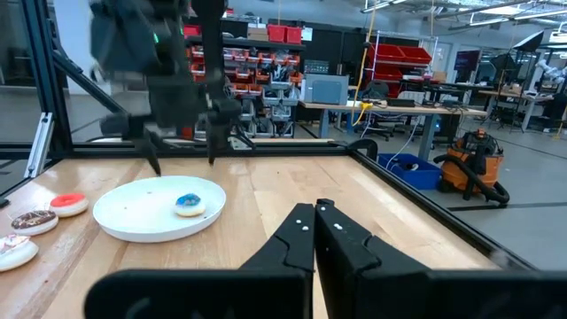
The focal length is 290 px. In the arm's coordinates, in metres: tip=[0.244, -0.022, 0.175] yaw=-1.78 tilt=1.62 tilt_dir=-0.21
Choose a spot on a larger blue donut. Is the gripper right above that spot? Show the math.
Larger blue donut: at (190, 199)
Spot straight below the gripper: below the picture
Error right in the picture ≈ -0.153 m
Error up in the picture ≈ 0.318 m
Picture right, in the arm's axes = (cos(yaw), sin(yaw)) = (cos(-1.78), sin(-1.78)) = (-0.208, -0.978)
Picture up, in the arm's axes = (-sin(yaw), cos(yaw)) = (0.978, -0.208)
Move = error right * picture right + error up * picture up = -0.153 * (-0.208, -0.978) + 0.318 * (0.978, -0.208) = (0.343, 0.083) m
Goal = tip + move = (0.244, -0.022) + (0.343, 0.083) = (0.587, 0.061) m
Length of the move = sqrt(0.343^2 + 0.083^2) = 0.353 m
Lined up (within 0.02 m)? 0.353 >= 0.02, so no
